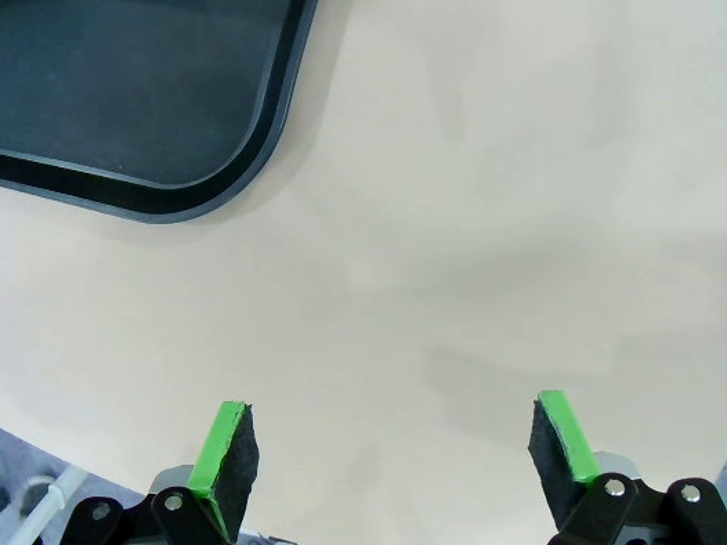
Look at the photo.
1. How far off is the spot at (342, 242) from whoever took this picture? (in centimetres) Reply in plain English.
The estimated depth of the spot at (342, 242) from the camera is 21.8 centimeters.
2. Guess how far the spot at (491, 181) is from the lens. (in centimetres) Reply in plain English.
Seen from the camera, the spot at (491, 181) lies at a depth of 20.8 centimeters.
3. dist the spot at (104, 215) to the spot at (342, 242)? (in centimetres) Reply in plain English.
Taking depth into account, the spot at (104, 215) and the spot at (342, 242) are 11.8 centimeters apart.
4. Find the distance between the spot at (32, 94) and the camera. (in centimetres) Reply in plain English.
Measured from the camera, the spot at (32, 94) is 20.7 centimeters away.
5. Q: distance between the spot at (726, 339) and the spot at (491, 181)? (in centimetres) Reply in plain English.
From the spot at (726, 339) to the spot at (491, 181) it is 15.9 centimeters.
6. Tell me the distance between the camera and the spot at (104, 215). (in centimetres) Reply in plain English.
The spot at (104, 215) has a depth from the camera of 22.1 centimeters.
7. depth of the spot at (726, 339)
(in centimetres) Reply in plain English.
The depth of the spot at (726, 339) is 21.8 centimeters.
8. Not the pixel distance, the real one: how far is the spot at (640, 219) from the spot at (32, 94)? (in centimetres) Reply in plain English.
The estimated distance from the spot at (32, 94) to the spot at (640, 219) is 30.8 centimeters.
